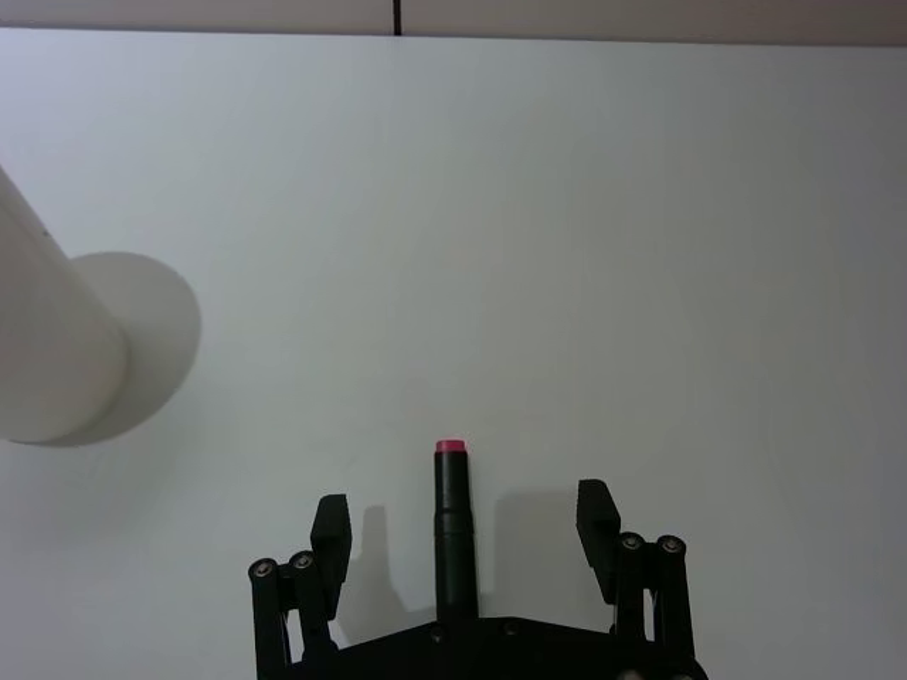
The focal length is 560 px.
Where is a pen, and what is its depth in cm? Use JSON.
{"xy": [451, 531], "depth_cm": 21.9}
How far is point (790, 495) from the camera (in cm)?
25.8
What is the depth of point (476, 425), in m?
0.26
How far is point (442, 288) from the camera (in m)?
0.28
